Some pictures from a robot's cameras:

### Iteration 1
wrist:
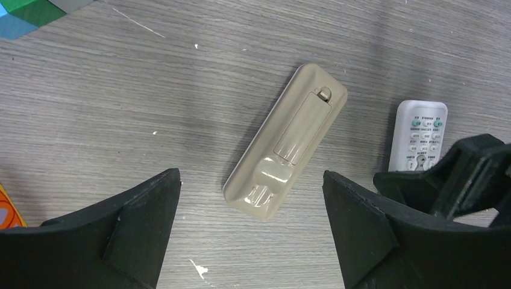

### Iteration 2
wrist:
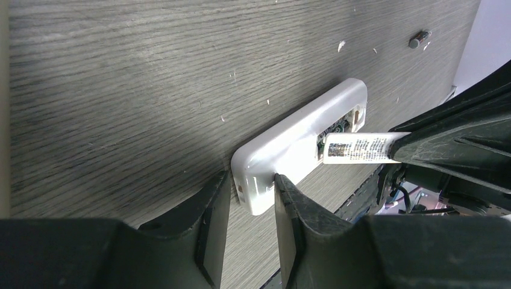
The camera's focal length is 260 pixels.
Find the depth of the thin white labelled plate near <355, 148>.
171 mm
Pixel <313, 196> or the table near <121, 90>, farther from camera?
pixel <313, 196>
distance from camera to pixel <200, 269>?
67 mm
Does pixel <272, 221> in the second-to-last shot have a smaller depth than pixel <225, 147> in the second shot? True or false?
false
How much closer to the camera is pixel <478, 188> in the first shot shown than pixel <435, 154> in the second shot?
22 mm
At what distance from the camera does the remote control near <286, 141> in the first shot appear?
204 mm
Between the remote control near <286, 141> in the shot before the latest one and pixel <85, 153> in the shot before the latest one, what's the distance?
149 mm
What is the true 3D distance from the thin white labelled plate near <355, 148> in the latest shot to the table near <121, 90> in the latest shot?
140 mm
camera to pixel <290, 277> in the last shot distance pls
78 mm
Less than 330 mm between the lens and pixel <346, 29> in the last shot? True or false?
true
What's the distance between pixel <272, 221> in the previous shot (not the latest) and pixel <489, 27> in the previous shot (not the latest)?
293 mm
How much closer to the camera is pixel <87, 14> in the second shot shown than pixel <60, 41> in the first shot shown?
91 mm
